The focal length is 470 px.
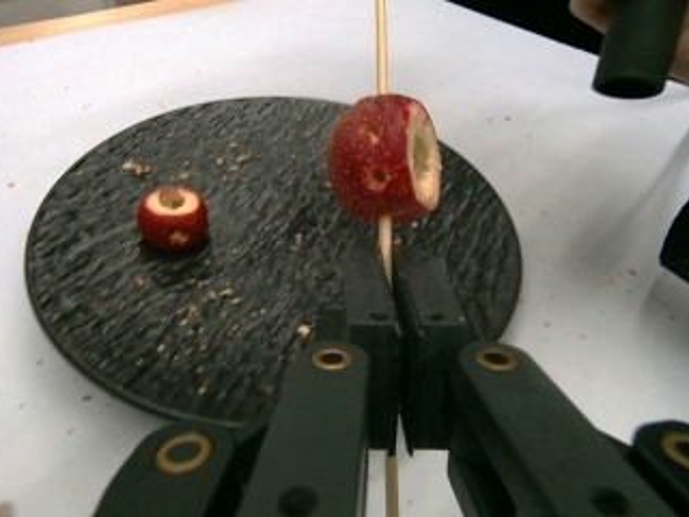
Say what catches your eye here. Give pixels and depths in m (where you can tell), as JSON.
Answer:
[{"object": "black round plate", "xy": [237, 313], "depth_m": 0.180}, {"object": "thin wooden skewer", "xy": [380, 42]}]

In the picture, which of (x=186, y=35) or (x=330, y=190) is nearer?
(x=330, y=190)

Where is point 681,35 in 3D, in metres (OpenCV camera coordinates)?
(0.121, -0.080, 0.168)

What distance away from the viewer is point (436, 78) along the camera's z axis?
1.239 feet

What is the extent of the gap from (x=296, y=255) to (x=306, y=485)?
0.16 meters

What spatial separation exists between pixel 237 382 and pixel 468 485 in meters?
0.10

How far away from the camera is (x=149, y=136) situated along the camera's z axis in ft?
0.80

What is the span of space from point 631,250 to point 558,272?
0.170 ft

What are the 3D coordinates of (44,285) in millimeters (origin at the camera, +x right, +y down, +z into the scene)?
(-109, 10, 165)

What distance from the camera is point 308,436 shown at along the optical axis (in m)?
0.06

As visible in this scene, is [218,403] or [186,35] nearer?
[218,403]

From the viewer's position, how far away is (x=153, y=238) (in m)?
0.19

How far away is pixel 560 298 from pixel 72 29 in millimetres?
435

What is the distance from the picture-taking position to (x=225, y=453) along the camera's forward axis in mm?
57

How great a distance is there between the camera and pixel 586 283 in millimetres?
227

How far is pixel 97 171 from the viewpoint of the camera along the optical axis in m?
0.22

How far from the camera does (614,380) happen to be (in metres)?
0.19

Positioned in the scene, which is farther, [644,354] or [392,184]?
[644,354]
